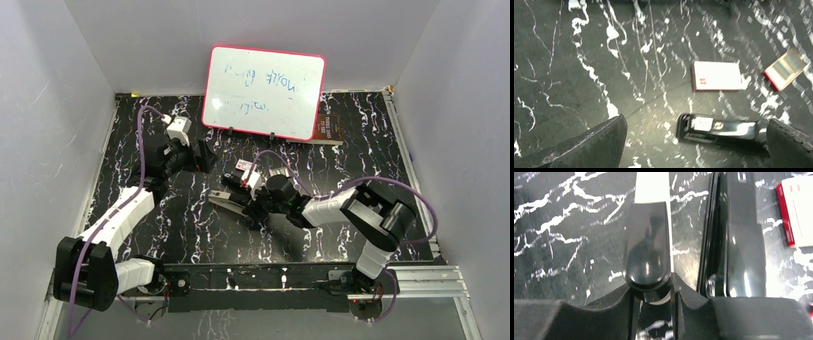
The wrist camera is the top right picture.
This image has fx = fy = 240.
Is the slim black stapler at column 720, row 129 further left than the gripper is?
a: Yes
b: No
b
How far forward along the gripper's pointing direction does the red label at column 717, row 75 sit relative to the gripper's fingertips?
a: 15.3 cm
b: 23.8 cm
a
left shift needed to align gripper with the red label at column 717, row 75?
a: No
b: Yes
a
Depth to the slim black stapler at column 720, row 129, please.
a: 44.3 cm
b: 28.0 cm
b
